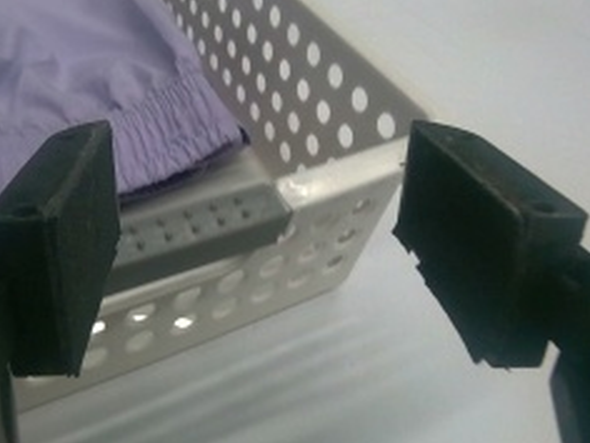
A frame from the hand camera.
Operator: Which of these is closer to the viewer: the point at (53, 301) or the point at (333, 359)?
Robot: The point at (53, 301)
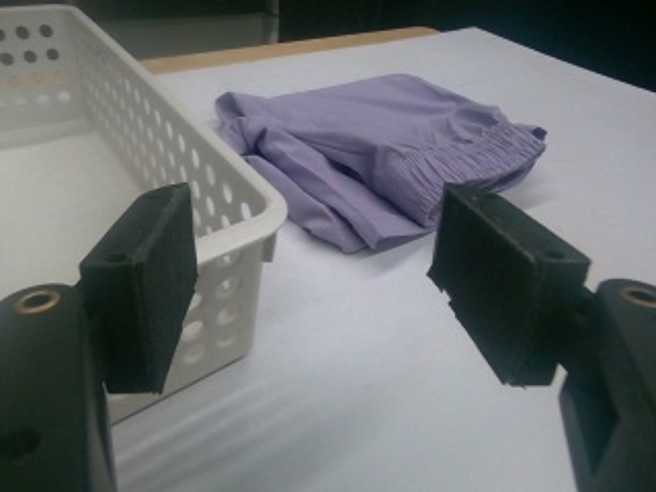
Operator: Which of these is closer to the viewer: the point at (384, 83) or the point at (136, 326)?
Robot: The point at (136, 326)
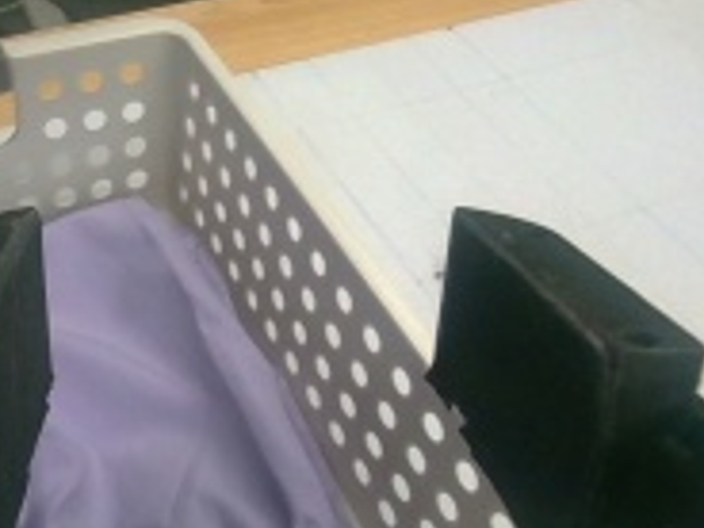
Operator: Which of these is closer to the viewer: the point at (181, 422) or the point at (254, 40)?
Robot: The point at (181, 422)
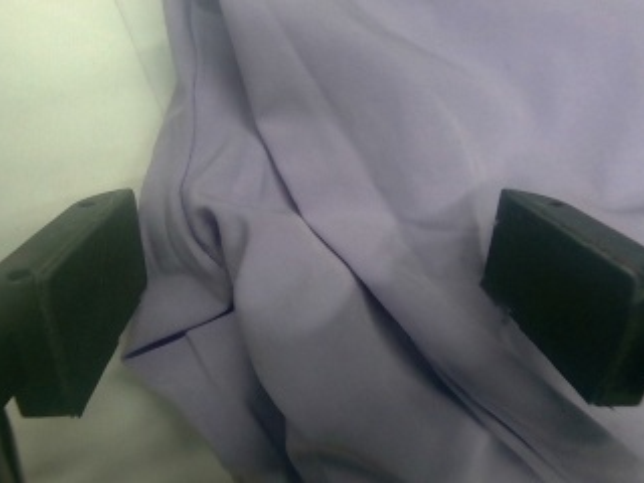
Operator: Which of these is closer to the viewer: the point at (236, 192) or the point at (512, 47)?
Robot: The point at (236, 192)
